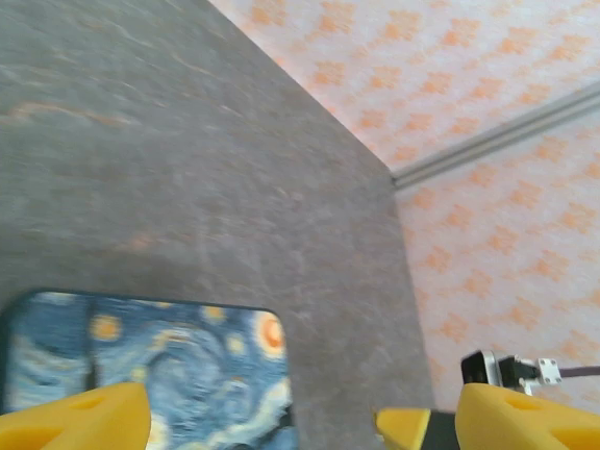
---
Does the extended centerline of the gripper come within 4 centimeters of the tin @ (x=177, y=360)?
No.
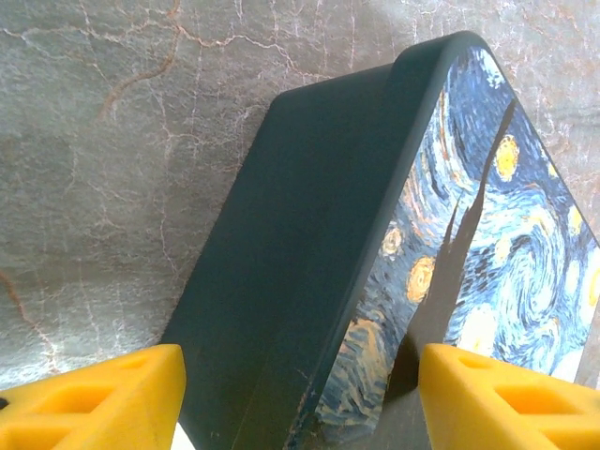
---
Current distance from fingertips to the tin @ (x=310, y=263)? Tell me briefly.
About 2.7 centimeters.
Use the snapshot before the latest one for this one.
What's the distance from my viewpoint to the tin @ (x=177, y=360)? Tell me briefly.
Somewhere near 21.6 centimeters.
